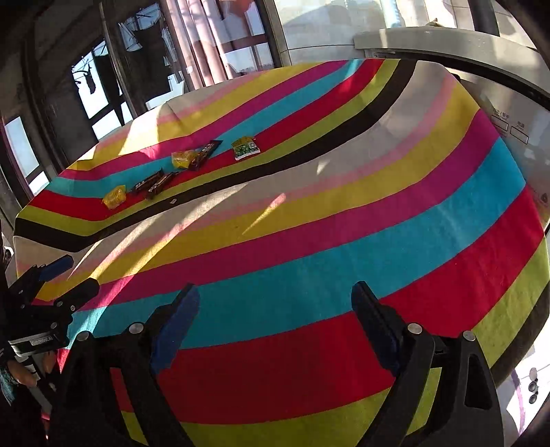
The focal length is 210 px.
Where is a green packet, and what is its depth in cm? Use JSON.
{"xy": [245, 148], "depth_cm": 38.2}
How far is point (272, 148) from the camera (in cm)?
37.6
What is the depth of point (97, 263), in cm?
26.5
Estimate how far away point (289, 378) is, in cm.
11.9
